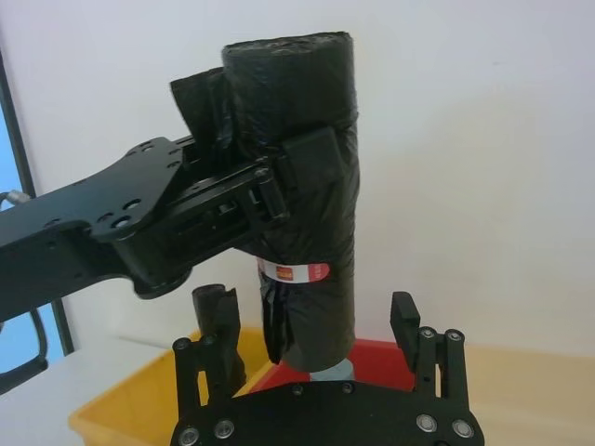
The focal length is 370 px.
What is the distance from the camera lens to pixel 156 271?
11.0 cm

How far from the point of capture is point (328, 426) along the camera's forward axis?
10.1 centimetres

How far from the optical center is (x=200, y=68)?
0.516 metres

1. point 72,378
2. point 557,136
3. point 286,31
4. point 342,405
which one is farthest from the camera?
point 72,378

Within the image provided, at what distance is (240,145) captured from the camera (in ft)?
0.455

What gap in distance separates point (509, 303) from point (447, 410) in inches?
13.99

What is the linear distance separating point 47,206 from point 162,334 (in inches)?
25.77

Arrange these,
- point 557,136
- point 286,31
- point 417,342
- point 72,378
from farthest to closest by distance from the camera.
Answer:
1. point 72,378
2. point 286,31
3. point 557,136
4. point 417,342

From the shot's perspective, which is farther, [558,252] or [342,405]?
[558,252]

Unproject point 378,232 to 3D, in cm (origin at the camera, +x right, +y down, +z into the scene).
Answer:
(9.9, 1.2, 45.7)

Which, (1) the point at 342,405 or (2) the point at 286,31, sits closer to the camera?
(1) the point at 342,405

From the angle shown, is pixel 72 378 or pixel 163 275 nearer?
pixel 163 275

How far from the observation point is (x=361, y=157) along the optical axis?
1.455 feet

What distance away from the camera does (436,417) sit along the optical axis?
10.2 cm

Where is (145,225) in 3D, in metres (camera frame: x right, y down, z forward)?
(-0.045, 0.001, 0.106)

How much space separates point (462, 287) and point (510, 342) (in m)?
0.080

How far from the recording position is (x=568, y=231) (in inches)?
14.12

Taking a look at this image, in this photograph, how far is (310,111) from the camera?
0.125 meters

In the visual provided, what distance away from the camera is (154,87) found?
1.836 ft

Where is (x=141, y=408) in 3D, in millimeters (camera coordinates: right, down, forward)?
(-201, 236, 462)

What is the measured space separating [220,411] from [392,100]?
0.380 metres

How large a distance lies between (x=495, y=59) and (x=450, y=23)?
0.191ft

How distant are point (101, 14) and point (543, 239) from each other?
27.05 inches
